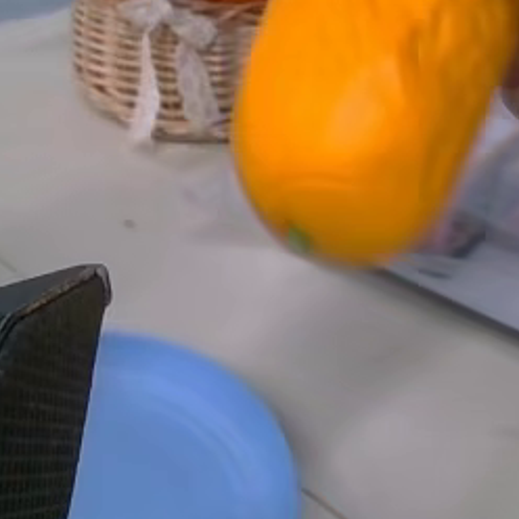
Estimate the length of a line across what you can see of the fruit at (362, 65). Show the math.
Physical size: about 4.6 cm
Edge pixels: (263, 21), (484, 120)
Size in pixels = sqrt((484 - 263)^2 + (120 - 21)^2) = 242 px
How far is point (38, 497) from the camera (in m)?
0.078
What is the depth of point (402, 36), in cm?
14.3
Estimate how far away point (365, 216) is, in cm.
14.3
